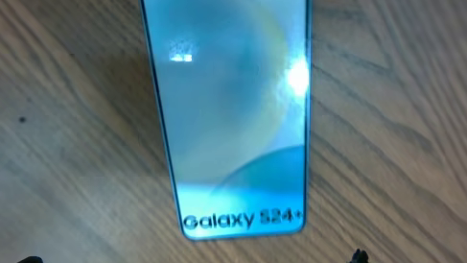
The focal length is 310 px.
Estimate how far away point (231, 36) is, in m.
0.14
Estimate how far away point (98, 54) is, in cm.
15.6
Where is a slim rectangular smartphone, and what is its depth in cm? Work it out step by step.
Pixel: (228, 38)
Edges: (160, 116), (309, 116)
Span in pixels = 309 - 160 = 149 px
Physical span ≈ 7.5 cm
Distance = focal length × physical span / span in pixels = 310 × 7.5 / 149 = 15.6 cm
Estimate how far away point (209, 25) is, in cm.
14.1
